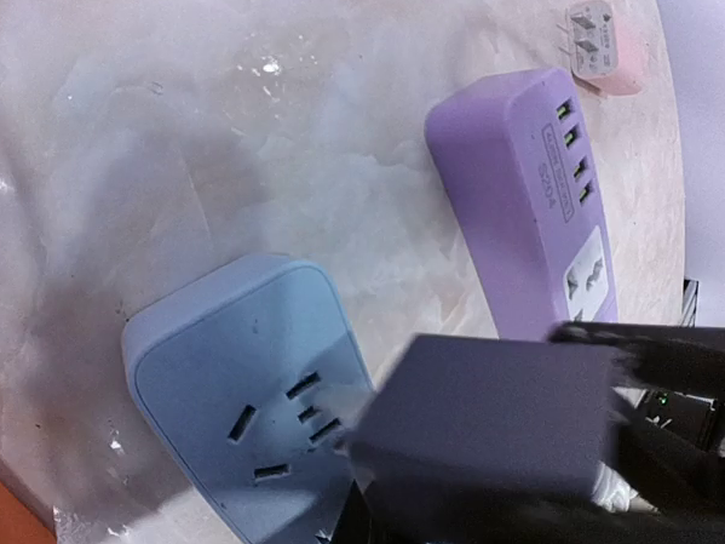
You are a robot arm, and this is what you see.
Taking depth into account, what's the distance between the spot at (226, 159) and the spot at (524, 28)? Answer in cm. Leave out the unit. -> 14
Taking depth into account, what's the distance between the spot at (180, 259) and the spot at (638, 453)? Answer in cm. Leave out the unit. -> 10
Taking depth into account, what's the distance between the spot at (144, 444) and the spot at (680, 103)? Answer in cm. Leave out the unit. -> 52
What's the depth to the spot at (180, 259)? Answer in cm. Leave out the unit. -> 9
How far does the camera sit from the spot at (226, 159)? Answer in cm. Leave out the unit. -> 9
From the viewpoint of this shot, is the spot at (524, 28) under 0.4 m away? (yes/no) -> Yes.
